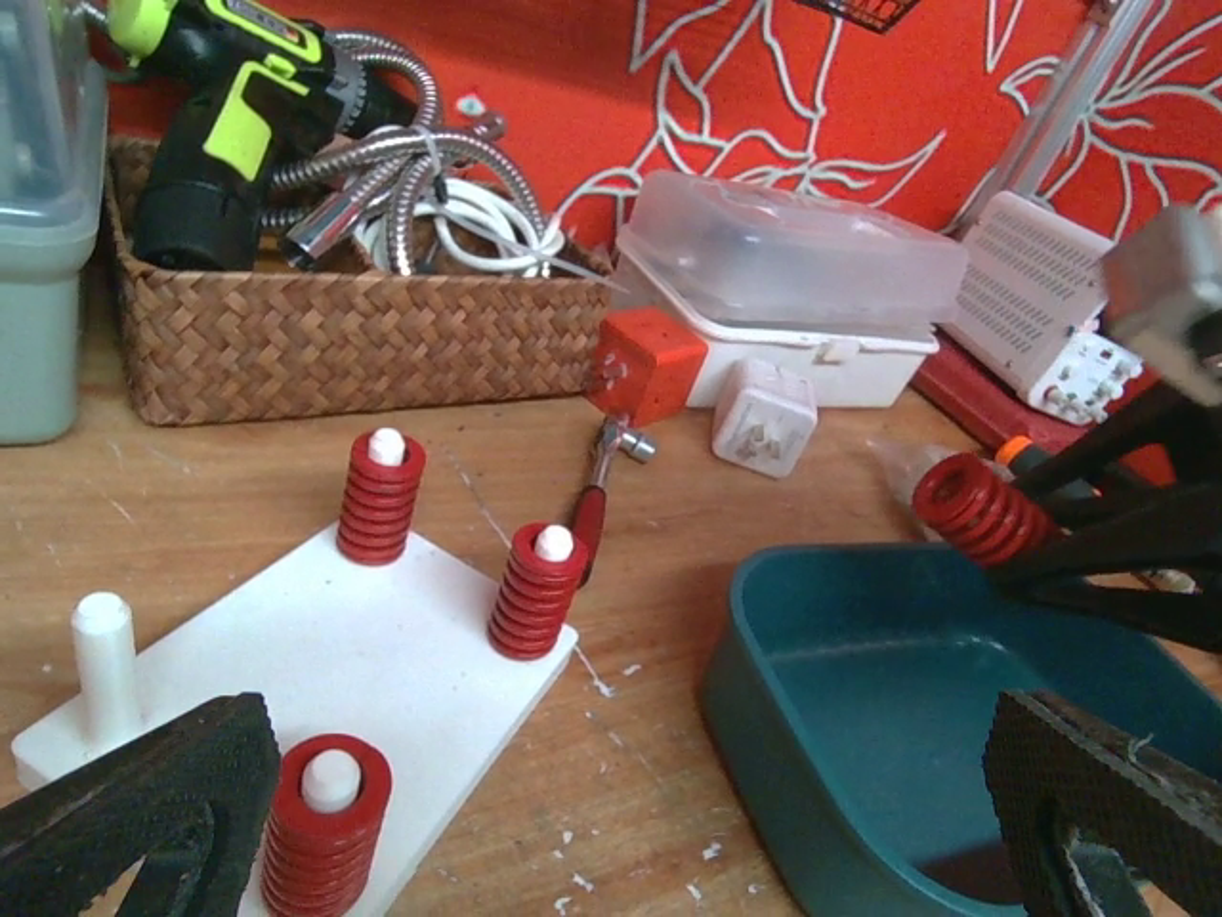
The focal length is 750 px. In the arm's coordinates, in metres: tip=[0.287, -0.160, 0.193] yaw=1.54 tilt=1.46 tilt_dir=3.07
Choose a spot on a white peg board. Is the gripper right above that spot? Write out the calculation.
White peg board: pixel (382, 658)
Spot straight below the gripper: below the picture
Gap right in the picture ≈ -0.049 m
Gap up in the picture ≈ 0.139 m
Picture right, in the arm's axes = (cos(yaw), sin(yaw)) = (cos(1.54), sin(1.54)) = (0.031, 1.000)
Picture up, in the arm's axes = (-sin(yaw), cos(yaw)) = (-1.000, 0.031)
Move = gap right × picture right + gap up × picture up = -0.049 × (0.031, 1.000) + 0.139 × (-1.000, 0.031) = (-0.141, -0.045) m
Target = tip + move = (0.287, -0.160) + (-0.141, -0.045) = (0.146, -0.205) m
Distance to move = √((-0.141)² + (-0.045)²) = 0.148 m
Lined up (within 0.02 m)? 0.148 ≥ 0.02, so no
